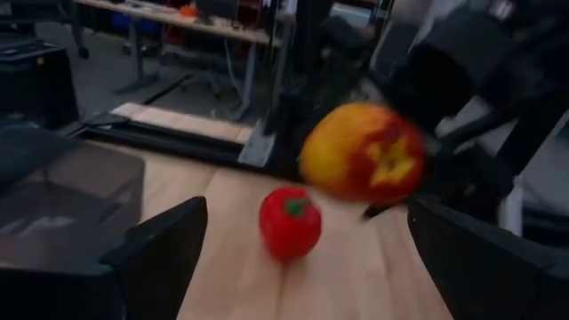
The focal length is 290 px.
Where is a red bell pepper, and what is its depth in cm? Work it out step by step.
Pixel: (291, 221)
Opposite edges: (275, 189), (304, 255)
Apparent size = √((304 − 275)² + (255 − 189)²) = 72 px
Actual size ≈ 8.7 cm
Depth = focal length × actual size / apparent size = 290 × 8.7 / 72 = 35.0 cm
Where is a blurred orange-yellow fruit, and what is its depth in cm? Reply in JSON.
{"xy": [364, 152], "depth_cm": 17.6}
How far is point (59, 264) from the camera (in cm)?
29.4
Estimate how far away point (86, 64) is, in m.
3.020
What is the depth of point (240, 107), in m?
2.705
